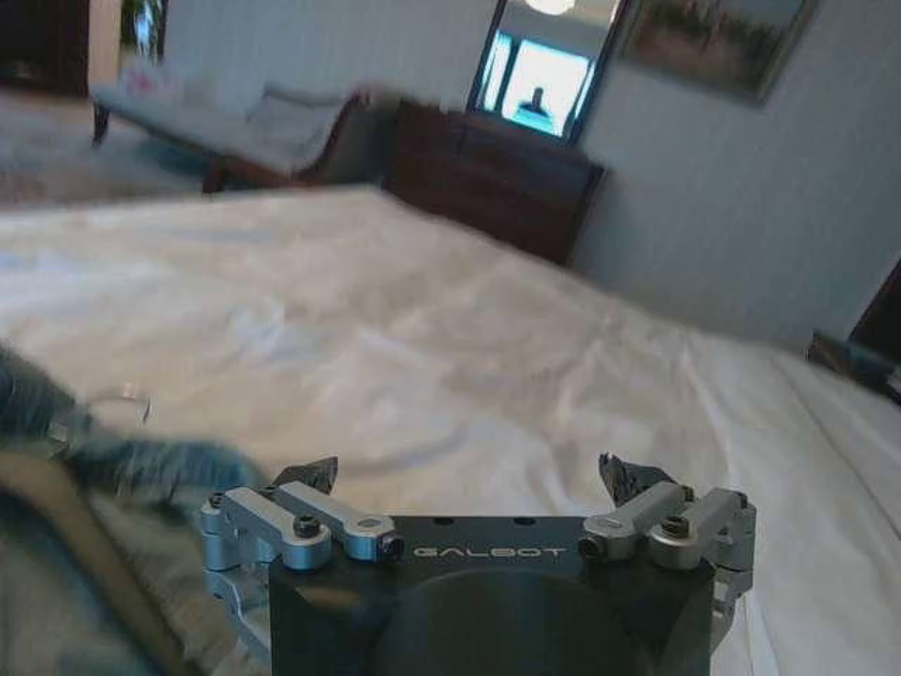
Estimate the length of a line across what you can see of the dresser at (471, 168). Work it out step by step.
True size ≈ 112.6 cm
Opposite edges: (397, 138), (585, 214)
Size in the image = sqrt((585 - 397)^2 + (214 - 138)^2) = 203 px
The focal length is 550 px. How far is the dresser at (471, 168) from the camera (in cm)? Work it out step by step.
Depth = focal length * true size / size in the image = 550 * 112.6 / 203 = 305.1 cm
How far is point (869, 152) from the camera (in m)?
2.775
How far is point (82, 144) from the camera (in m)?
3.476
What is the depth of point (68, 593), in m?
0.346
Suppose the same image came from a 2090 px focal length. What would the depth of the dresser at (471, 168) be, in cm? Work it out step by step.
Depth = focal length * true size / size in the image = 2090 * 112.6 / 203 = 1159.3 cm
